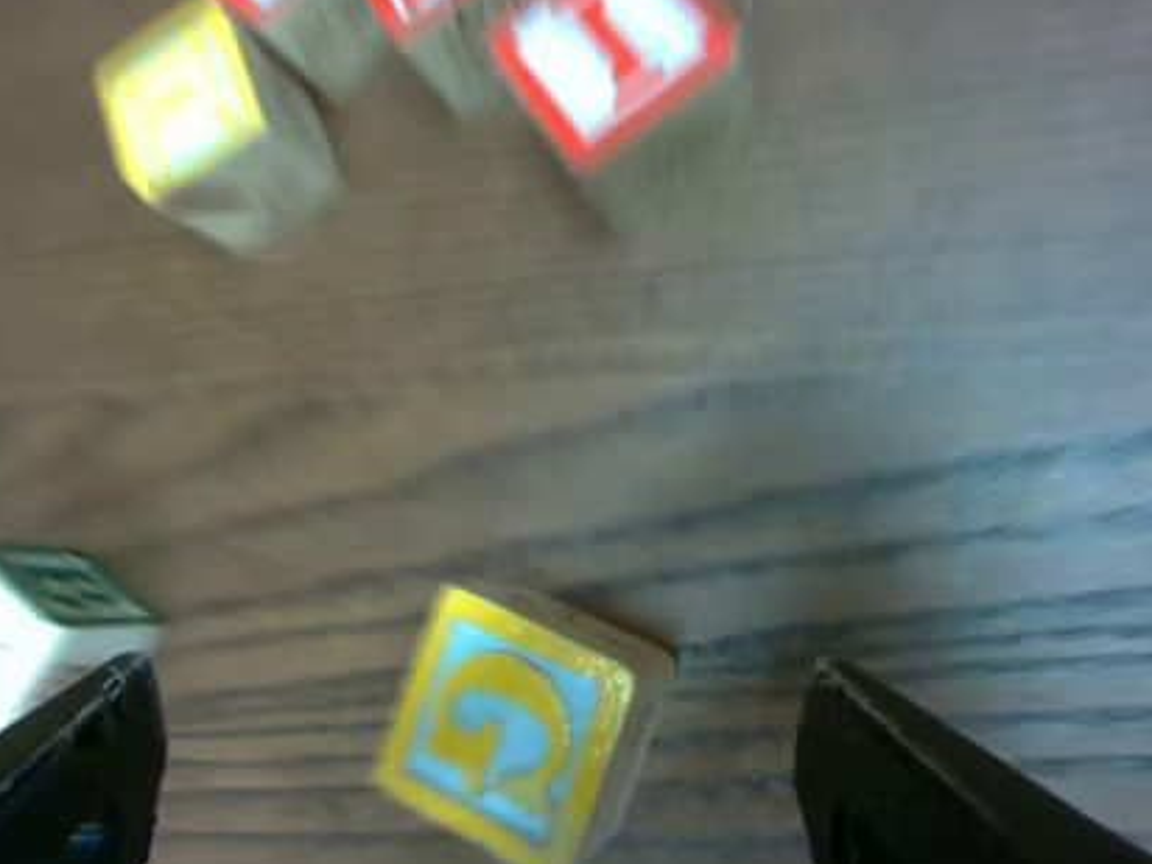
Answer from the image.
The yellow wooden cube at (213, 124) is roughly 3.7 cm across.
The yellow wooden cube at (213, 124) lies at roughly 16.3 cm from the camera.
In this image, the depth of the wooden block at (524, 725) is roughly 11.8 cm.
